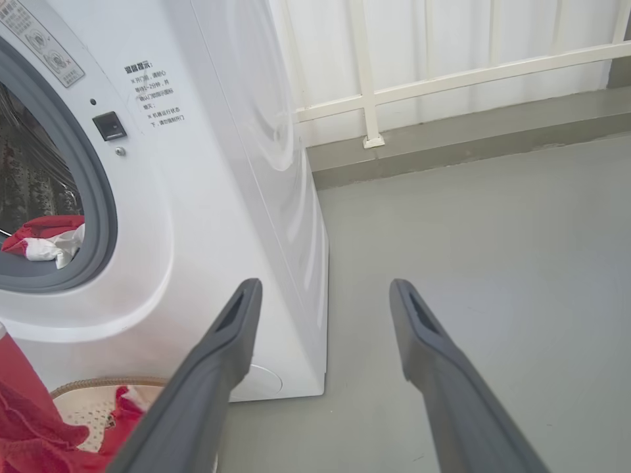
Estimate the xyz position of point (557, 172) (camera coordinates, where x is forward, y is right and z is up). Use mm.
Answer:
(802, 614, 162)

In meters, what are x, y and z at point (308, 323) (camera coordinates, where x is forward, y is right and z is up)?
(0.433, -0.009, -0.118)

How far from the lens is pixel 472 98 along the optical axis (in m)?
0.99

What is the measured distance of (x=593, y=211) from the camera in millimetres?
652

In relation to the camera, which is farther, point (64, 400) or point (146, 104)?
point (64, 400)

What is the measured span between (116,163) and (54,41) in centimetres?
9.8

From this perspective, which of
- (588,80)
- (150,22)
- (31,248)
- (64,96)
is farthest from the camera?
(588,80)

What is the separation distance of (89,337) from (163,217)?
0.23m

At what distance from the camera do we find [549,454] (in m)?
0.35

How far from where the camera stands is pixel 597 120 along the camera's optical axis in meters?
0.84

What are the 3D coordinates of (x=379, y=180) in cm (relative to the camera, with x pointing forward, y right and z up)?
(100.4, 20.0, 17.3)

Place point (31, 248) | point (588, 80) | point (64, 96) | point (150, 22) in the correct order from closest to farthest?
point (150, 22) < point (64, 96) < point (31, 248) < point (588, 80)

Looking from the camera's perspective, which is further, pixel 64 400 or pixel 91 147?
pixel 64 400

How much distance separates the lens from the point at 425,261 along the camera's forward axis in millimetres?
663

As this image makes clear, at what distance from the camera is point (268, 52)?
1.387ft

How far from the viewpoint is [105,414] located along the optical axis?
0.48m

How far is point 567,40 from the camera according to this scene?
0.86m

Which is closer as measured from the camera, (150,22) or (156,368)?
(150,22)

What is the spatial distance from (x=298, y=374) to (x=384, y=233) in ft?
1.46

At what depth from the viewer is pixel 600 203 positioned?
2.186ft

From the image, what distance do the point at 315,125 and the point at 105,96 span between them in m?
0.83

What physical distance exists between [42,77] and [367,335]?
0.52m

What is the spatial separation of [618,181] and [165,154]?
3.048ft
